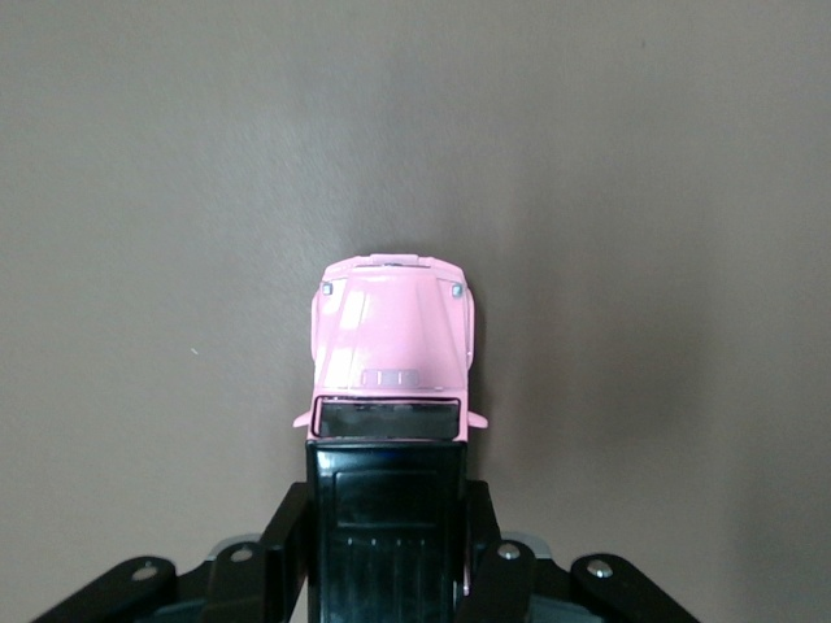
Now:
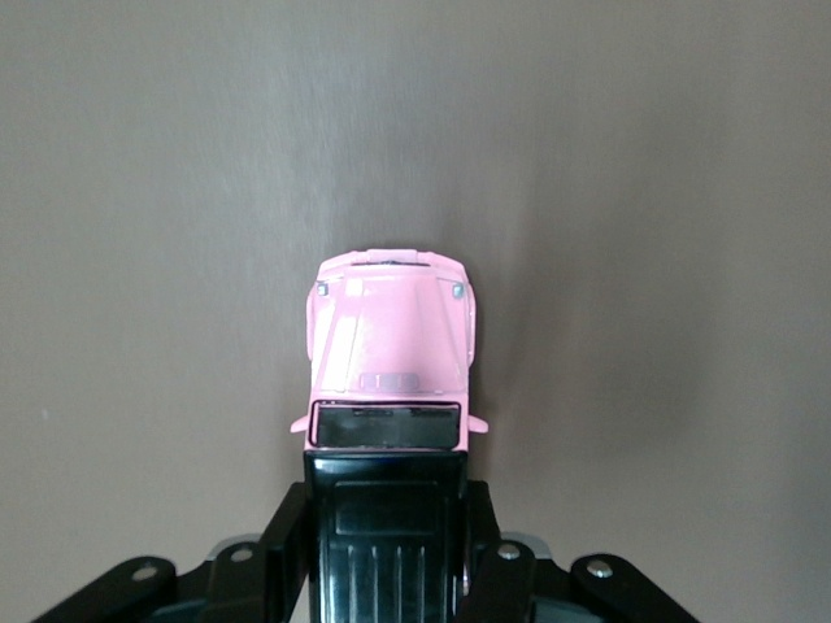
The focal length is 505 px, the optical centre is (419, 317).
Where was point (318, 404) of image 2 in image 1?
moved
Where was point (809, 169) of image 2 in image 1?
[775, 580]
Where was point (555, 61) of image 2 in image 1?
[552, 502]
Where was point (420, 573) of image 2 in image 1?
moved
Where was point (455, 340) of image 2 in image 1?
moved
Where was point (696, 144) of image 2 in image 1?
[676, 562]
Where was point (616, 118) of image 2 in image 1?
[606, 544]
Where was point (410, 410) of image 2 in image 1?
moved
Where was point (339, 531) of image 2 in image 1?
moved
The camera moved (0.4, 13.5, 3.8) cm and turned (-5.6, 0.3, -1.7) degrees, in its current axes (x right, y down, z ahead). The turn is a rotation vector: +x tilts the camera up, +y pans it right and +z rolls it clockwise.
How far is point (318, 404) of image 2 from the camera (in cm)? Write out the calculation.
In image 1: it moved, so can't triangulate
Depth ≈ 13.8 cm
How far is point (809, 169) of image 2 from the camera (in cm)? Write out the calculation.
In image 1: (775, 580)
Lens distortion: small
Without the rotation = (775, 580) rotated by (5.6, -0.3, 1.7) degrees = (748, 529)
Parallax in y = 529 - 169 = 360 px
Pixels from centre = 529 - 317 = 212 px
Depth = (focal length × move down - pixels from centre × move ahead) / parallax = (505 × 13.5 - 212 × 3.8) / 360 = (6817.5 - 805.6) / 360 = 6011.9 / 360 = 16.7 cm
